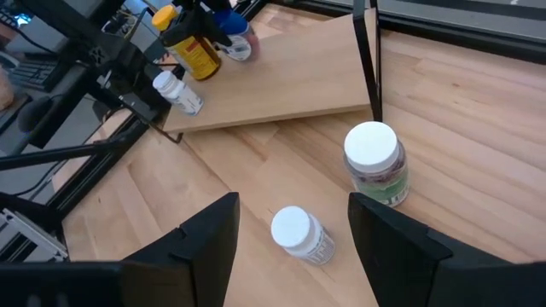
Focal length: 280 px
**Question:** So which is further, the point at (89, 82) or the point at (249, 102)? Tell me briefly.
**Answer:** The point at (89, 82) is deeper.

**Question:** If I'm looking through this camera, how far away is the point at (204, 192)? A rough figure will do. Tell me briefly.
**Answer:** Its depth is about 488mm.

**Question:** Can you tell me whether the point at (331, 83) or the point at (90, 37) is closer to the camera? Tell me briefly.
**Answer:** The point at (331, 83), by the look of it.

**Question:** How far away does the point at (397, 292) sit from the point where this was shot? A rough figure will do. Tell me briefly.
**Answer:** The depth is 75mm.

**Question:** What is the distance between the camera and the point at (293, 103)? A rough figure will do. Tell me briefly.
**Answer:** 433mm.

